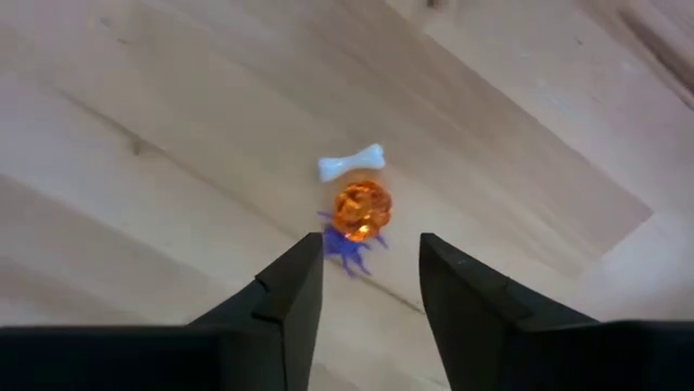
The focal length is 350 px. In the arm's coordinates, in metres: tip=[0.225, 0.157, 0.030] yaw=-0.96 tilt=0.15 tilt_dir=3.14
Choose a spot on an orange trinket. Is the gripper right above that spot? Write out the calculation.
Orange trinket: pixel (361, 209)
Spot straight below the gripper: (377, 209)
Error right in the image ~ -0.007 m
Error up in the image ~ 0.001 m
Image right, in the arm's axes = (cos(yaw), sin(yaw)) = (cos(-0.96), sin(-0.96)) = (0.574, -0.819)
Image up, in the arm's axes = (-sin(yaw), cos(yaw)) = (0.819, 0.574)
Move = error right * image right + error up * image up = -0.007 * (0.574, -0.819) + 0.001 * (0.819, 0.574) = (-0.003, 0.006) m
Goal = tip + move = (0.225, 0.157) + (-0.003, 0.006) = (0.222, 0.163) m
Length of the move = sqrt((-0.003)**2 + 0.006**2) = 0.007 m
Lined up (within 0.02 m)? 0.007 < 0.02, so yes
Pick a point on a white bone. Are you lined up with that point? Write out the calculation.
White bone: pixel (351, 163)
Spot straight below the gripper: (377, 209)
Error right in the image ~ -0.011 m
Error up in the image ~ 0.016 m
Image right, in the arm's axes = (cos(yaw), sin(yaw)) = (cos(-0.96), sin(-0.96)) = (0.574, -0.819)
Image up, in the arm's axes = (-sin(yaw), cos(yaw)) = (0.819, 0.574)
Move = error right * image right + error up * image up = -0.011 * (0.574, -0.819) + 0.016 * (0.819, 0.574) = (0.007, 0.018) m
Goal = tip + move = (0.225, 0.157) + (0.007, 0.018) = (0.232, 0.175) m
Length of the move = sqrt(0.007**2 + 0.018**2) = 0.019 m
Lined up (within 0.02 m)? 0.019 < 0.02, so yes
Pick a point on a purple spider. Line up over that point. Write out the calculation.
Purple spider: pixel (347, 249)
Spot straight below the gripper: (377, 209)
Error right in the image ~ -0.012 m
Error up in the image ~ -0.024 m
Image right, in the arm's axes = (cos(yaw), sin(yaw)) = (cos(-0.96), sin(-0.96)) = (0.574, -0.819)
Image up, in the arm's axes = (-sin(yaw), cos(yaw)) = (0.819, 0.574)
Move = error right * image right + error up * image up = -0.012 * (0.574, -0.819) + (-0.024) * (0.819, 0.574) = (-0.027, -0.004) m
Goal = tip + move = (0.225, 0.157) + (-0.027, -0.004) = (0.198, 0.153) m
Length of the move = sqrt((-0.027)**2 + (-0.004)**2) = 0.027 m
Lined up before the move (within 0.02 m)? 0.027 >= 0.02, so no
